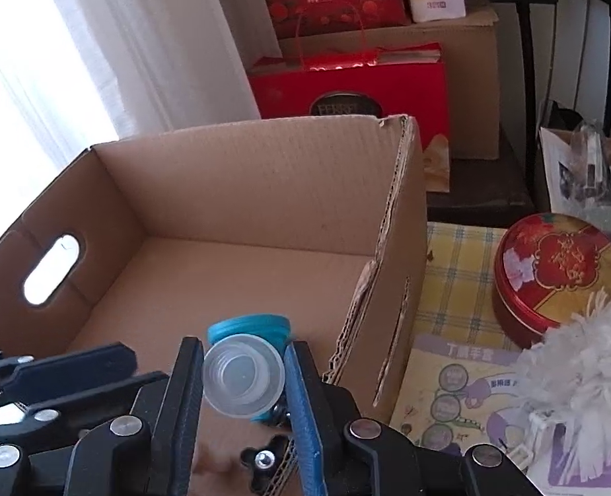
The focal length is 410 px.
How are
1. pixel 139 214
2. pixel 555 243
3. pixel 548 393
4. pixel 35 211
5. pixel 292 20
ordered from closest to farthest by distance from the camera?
1. pixel 548 393
2. pixel 555 243
3. pixel 35 211
4. pixel 139 214
5. pixel 292 20

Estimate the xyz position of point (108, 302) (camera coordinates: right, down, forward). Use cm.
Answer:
(-21.7, 6.2, 41.0)

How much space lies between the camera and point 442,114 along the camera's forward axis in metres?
0.573

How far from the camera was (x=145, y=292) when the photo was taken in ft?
1.341

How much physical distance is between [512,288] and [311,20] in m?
0.541

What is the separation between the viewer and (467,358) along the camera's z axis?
27.2 centimetres

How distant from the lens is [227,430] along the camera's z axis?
276 mm

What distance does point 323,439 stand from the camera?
78 mm

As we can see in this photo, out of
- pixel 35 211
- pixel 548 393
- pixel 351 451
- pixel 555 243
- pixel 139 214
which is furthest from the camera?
pixel 139 214

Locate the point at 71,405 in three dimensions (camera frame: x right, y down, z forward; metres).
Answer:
(-0.070, 0.049, 0.103)

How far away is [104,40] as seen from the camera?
30.5 cm

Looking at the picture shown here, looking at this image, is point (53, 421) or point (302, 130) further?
point (302, 130)

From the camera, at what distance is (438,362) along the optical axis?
27.6cm

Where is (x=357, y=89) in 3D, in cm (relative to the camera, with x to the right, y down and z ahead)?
(8.5, -24.0, 58.3)

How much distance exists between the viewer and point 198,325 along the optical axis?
35.8 cm

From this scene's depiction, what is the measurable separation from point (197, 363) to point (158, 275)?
0.343 metres

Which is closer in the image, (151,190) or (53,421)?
(53,421)

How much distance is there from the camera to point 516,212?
62.7 centimetres

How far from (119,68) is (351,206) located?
0.826 feet

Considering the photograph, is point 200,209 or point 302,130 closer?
point 302,130

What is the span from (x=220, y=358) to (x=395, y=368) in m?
0.146

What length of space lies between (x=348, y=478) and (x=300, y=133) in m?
0.260

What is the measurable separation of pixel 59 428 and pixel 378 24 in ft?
2.175
